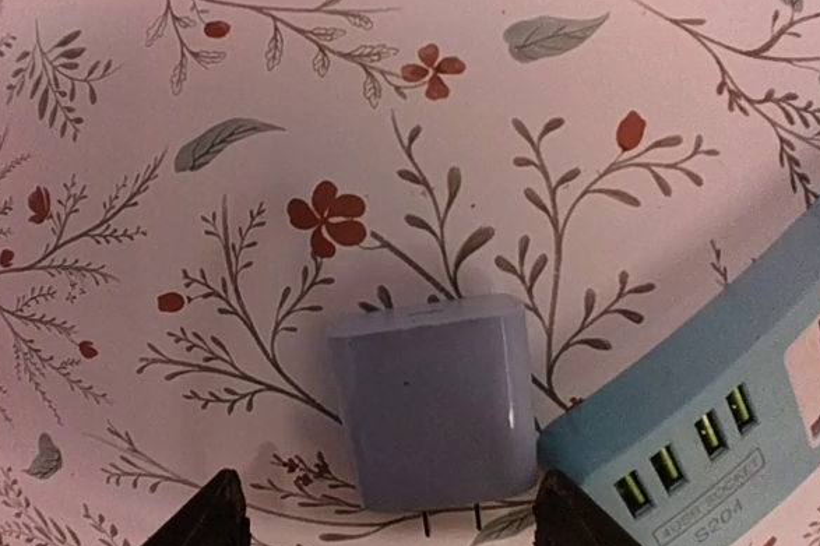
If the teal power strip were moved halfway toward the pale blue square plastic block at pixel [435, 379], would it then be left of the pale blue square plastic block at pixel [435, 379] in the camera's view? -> no
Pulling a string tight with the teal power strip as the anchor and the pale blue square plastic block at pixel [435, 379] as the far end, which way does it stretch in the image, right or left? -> left
